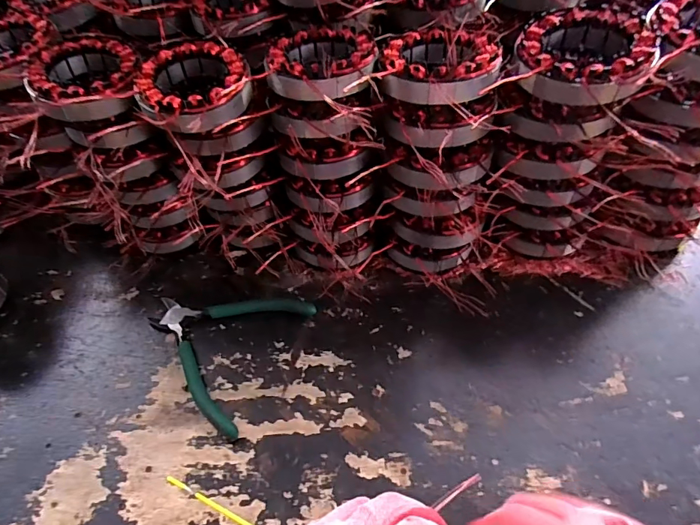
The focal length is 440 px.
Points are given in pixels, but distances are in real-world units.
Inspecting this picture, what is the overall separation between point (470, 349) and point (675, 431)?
0.15 meters

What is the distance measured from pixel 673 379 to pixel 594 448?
0.09m

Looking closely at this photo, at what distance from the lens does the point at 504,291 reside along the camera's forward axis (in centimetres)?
42.1

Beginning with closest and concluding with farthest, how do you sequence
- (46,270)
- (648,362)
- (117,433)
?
1. (117,433)
2. (648,362)
3. (46,270)

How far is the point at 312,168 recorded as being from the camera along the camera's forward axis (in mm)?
359

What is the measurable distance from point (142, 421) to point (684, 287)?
47.8 cm

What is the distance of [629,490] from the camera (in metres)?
0.31

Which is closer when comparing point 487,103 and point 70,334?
point 487,103

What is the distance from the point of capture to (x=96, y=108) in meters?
0.32

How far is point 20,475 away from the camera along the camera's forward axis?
1.002 feet

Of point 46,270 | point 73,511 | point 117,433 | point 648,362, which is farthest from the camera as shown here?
point 46,270

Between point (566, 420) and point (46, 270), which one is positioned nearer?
point (566, 420)

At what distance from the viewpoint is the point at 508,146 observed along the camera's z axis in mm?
362

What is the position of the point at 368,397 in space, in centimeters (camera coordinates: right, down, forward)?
(1.4, 10.8, 35.4)

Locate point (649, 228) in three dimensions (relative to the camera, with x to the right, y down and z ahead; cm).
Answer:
(26.5, -3.1, 42.1)

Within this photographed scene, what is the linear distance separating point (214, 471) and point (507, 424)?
8.66 inches

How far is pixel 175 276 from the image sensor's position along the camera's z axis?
428 millimetres

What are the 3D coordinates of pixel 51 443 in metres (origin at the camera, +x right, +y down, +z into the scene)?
(-0.234, 0.142, 0.323)

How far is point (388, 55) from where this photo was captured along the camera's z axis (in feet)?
1.09

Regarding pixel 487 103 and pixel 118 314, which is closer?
pixel 487 103

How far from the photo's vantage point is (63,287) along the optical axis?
42.2 centimetres

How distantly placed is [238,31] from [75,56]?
13.8cm

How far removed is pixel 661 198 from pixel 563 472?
0.806ft
